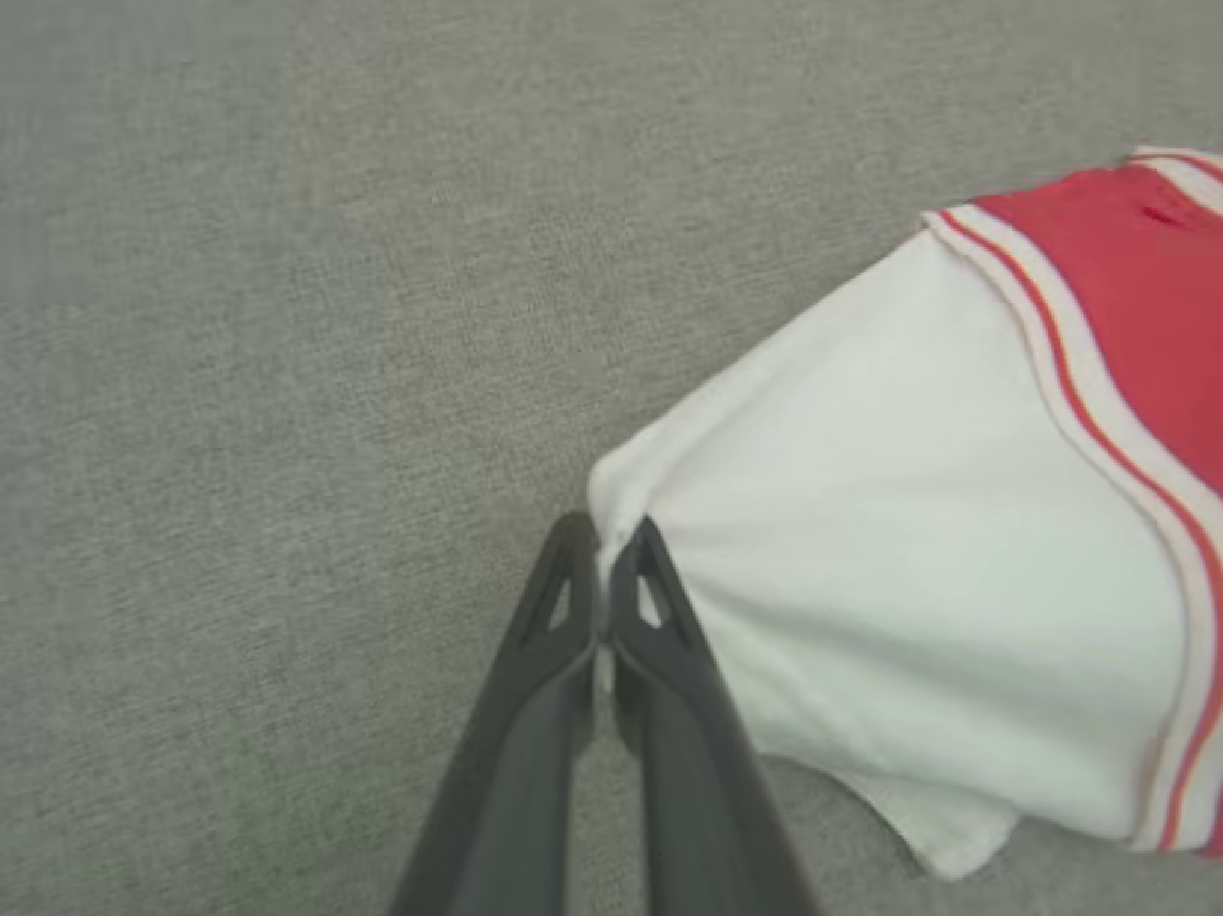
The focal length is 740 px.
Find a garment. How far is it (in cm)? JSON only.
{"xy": [1009, 495], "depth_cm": 15.3}
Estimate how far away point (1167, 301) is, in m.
0.18
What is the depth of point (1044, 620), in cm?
14.2
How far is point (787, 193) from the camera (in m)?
0.19
